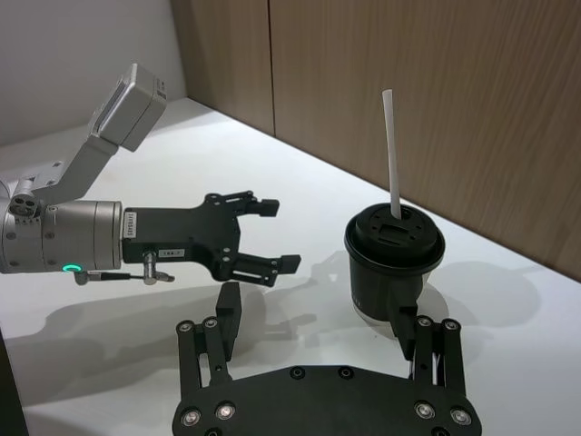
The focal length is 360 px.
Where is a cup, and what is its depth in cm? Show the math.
Pixel: (392, 273)
Opposite edges: (350, 267), (442, 255)
Span in the image = √((442 − 350)² + (267 − 255)²) = 93 px
Real span ≈ 8.4 cm
Depth = focal length × real span / span in the image = 360 × 8.4 / 93 = 32.5 cm
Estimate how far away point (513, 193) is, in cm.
42.1
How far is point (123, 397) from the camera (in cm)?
31.7
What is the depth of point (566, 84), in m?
0.338
